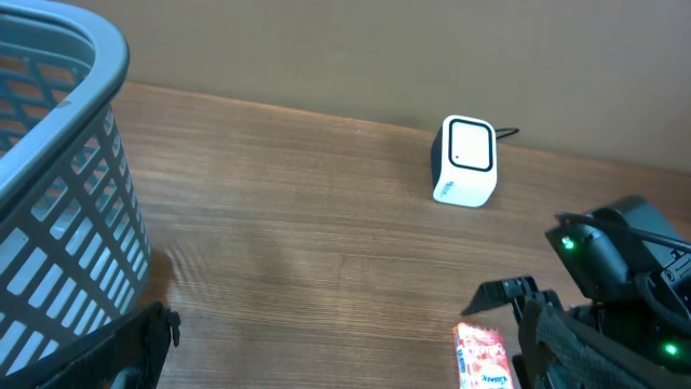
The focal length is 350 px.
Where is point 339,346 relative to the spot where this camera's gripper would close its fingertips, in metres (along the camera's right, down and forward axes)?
(-0.007, 0.141, 0.311)

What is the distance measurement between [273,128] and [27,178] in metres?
0.453

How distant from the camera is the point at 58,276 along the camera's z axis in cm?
22.7

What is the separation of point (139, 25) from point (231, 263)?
0.407m

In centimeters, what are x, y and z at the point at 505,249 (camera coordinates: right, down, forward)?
(24.2, 8.1, 53.0)

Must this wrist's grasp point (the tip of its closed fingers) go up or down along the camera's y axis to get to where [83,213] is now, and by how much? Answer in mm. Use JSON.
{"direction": "up", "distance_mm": 22}

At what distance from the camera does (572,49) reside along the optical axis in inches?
21.26

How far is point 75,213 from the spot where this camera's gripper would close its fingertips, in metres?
0.228

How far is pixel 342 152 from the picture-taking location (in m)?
0.592

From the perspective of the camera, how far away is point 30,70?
265 millimetres

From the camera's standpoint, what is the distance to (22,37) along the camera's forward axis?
0.247m

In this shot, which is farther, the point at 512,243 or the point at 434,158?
the point at 434,158

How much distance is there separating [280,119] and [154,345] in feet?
1.827

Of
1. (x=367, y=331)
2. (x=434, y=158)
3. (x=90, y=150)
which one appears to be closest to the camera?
(x=90, y=150)

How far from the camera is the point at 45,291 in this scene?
8.59 inches

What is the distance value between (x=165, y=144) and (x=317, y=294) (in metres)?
0.334

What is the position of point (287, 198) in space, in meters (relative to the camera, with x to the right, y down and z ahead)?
(-0.086, 0.004, 0.517)

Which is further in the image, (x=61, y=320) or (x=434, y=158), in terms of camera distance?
(x=434, y=158)

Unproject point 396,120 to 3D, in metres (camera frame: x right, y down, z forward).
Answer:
(0.097, -0.143, 0.668)

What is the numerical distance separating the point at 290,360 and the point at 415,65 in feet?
1.558

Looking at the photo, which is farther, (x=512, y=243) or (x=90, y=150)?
(x=512, y=243)

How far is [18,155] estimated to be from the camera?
0.163m

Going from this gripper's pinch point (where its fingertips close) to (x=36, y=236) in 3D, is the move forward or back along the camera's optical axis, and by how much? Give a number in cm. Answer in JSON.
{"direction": "forward", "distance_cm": 10.3}

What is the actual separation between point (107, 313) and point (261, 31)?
43.9cm

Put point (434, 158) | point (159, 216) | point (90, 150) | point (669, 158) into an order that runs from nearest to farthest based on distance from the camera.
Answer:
1. point (90, 150)
2. point (159, 216)
3. point (434, 158)
4. point (669, 158)

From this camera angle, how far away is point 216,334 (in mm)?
391

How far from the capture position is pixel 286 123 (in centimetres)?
61.1
